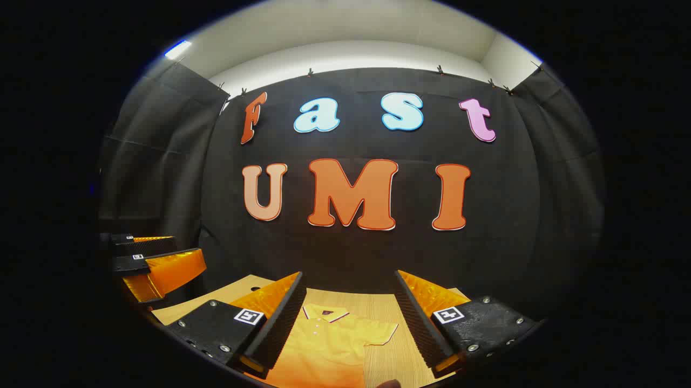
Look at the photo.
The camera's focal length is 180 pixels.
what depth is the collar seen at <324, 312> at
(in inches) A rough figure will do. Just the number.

20

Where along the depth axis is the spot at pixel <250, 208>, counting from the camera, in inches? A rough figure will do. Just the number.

29

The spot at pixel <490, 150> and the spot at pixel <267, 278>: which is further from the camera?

spot at pixel <267, 278>

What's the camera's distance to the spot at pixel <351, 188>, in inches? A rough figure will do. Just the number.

27

